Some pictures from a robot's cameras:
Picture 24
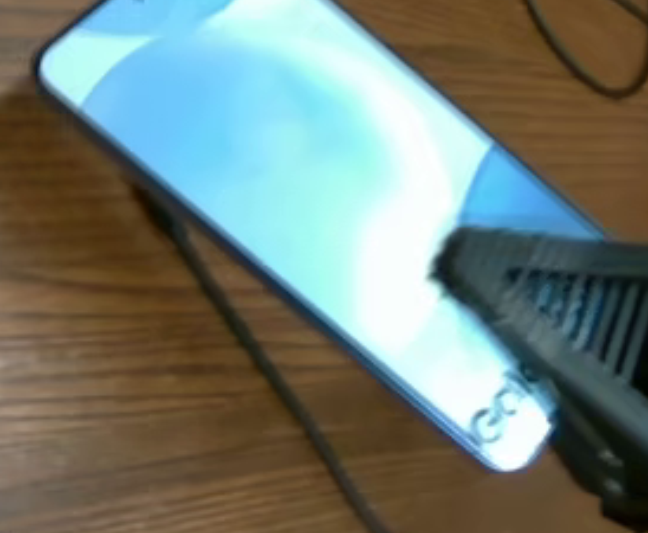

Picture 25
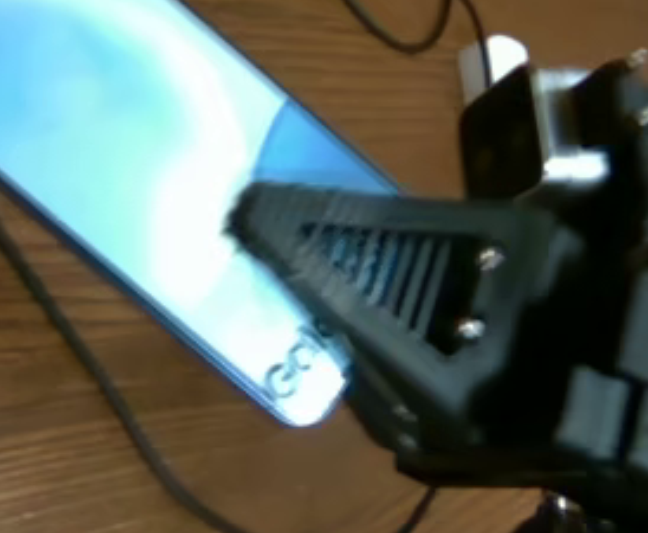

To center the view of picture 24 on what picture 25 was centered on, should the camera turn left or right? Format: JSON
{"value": "right"}

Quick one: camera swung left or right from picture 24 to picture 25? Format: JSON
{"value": "right"}

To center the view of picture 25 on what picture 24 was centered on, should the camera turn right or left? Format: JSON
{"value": "left"}

